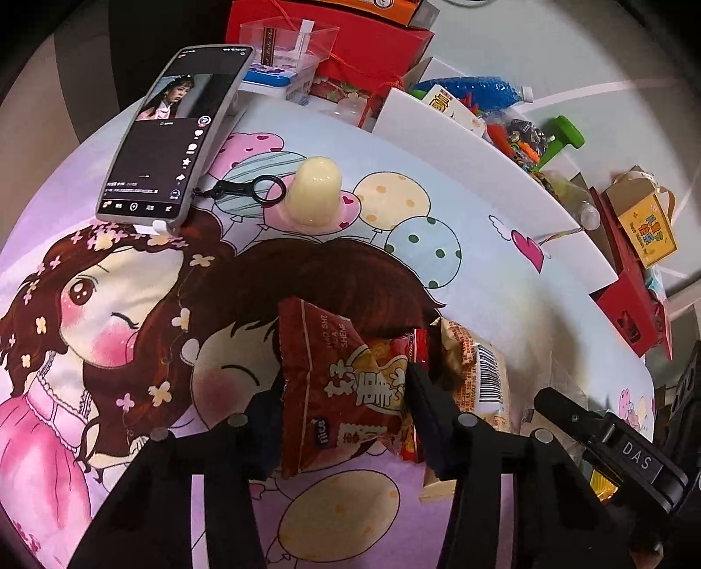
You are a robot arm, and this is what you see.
Input: From the red snack packet at (x=346, y=385), how far is the phone at (x=175, y=131)?
Output: 7.2 in
Input: Does the red snack packet at (x=346, y=385) appear closer to the camera than the phone at (x=175, y=131) in this picture?
Output: Yes
Input: What distance is there between point (x=185, y=196) and the cartoon tablecloth at (x=132, y=307)?
Output: 2.8 in
Input: checking depth order, point (x=361, y=329) or point (x=329, y=481) nearer the camera?
Output: Point (x=329, y=481)
Input: Which sits further from the lens, the cartoon tablecloth at (x=132, y=307) or point (x=432, y=417)?
Output: The cartoon tablecloth at (x=132, y=307)
Input: Give me the depth of point (x=356, y=482).
Output: 4.6 in
Input: Could you work out the distance between point (x=329, y=481) and point (x=441, y=118)?
Output: 12.2 in
